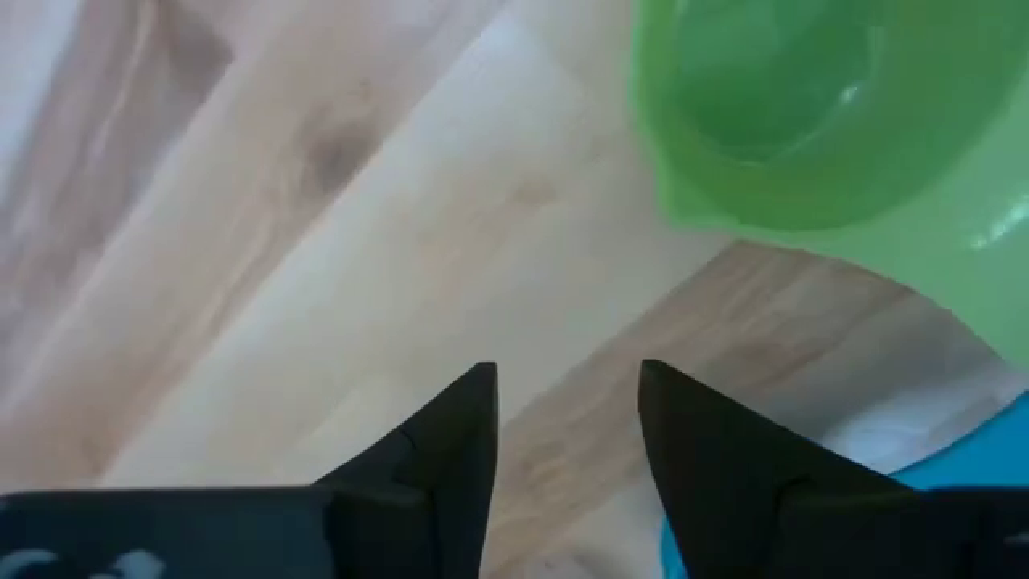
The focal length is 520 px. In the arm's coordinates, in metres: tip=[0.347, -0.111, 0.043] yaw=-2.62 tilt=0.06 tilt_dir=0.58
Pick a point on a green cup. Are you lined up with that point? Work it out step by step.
Green cup: pixel (833, 110)
Where the gripper would land: (563, 299)
Offset right in the picture: about 0.067 m
Offset up in the picture: about 0.055 m
Picture right, in the arm's axes = (cos(yaw), sin(yaw)) = (cos(-2.62), sin(-2.62)) = (-0.867, -0.498)
Picture up, in the arm's axes = (-sin(yaw), cos(yaw)) = (0.498, -0.867)
Move = offset right * picture right + offset up * picture up = 0.067 * (-0.867, -0.498) + 0.055 * (0.498, -0.867) = (-0.031, -0.081) m
New position = tip + move = (0.347, -0.111) + (-0.031, -0.081) = (0.316, -0.192) m
Length of the move = sqrt((-0.031)^2 + (-0.081)^2) = 0.087 m
Lined up (within 0.02 m)? 0.087 >= 0.02, so no
